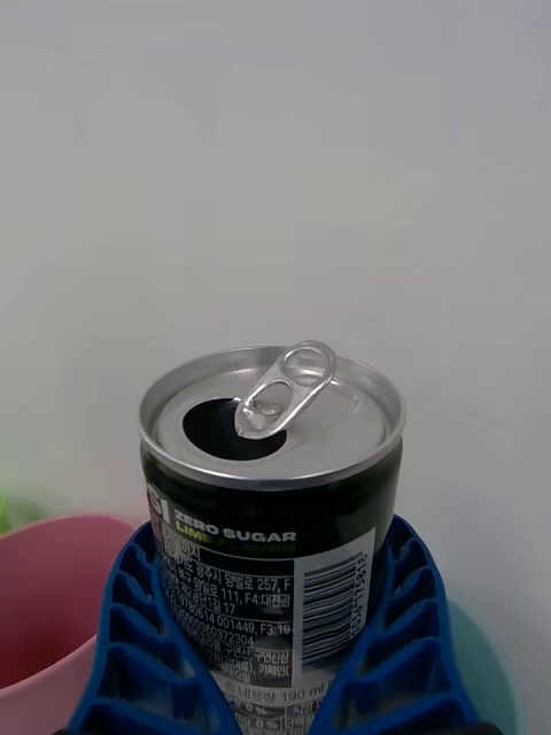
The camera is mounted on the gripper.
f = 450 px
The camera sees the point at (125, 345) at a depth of 338 mm.
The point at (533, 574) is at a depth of 268 mm.
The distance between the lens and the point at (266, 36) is 243 mm.
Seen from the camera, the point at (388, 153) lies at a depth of 235 mm.
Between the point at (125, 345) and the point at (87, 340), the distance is 37 mm.
